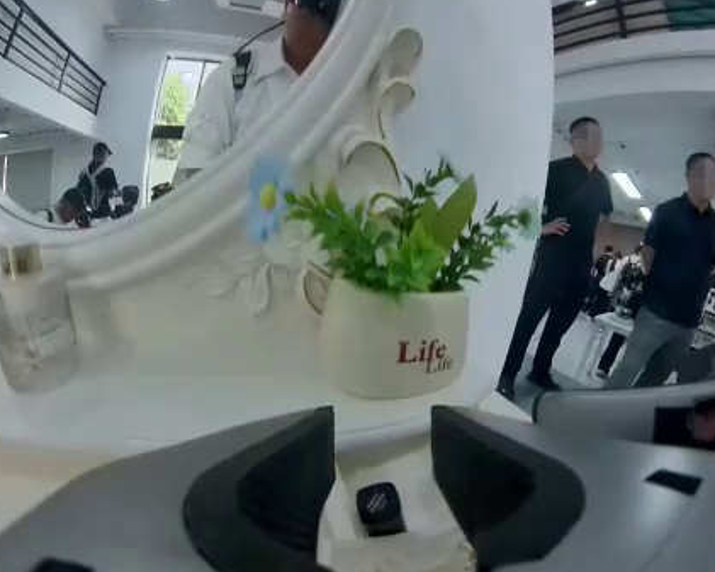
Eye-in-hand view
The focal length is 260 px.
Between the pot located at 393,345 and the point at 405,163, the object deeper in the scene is the point at 405,163.
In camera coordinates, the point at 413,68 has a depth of 0.214 metres.
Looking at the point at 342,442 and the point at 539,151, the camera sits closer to the point at 342,442.
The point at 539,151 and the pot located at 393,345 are 0.492 metres apart.
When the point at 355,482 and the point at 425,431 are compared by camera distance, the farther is the point at 425,431.
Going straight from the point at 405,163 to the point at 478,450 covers 0.283 metres.
